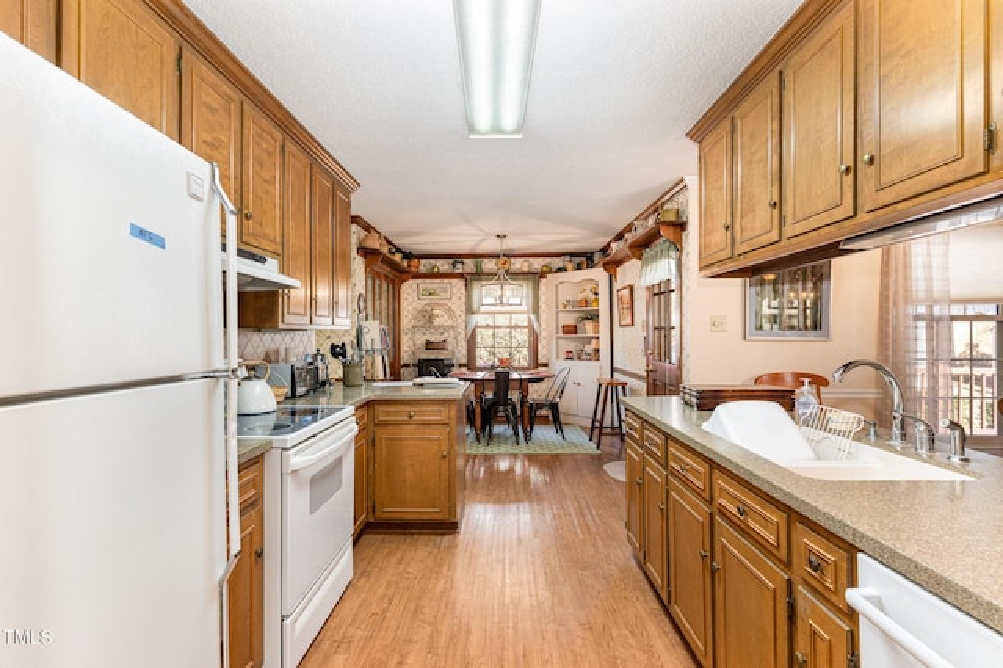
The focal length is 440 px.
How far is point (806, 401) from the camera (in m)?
1.875
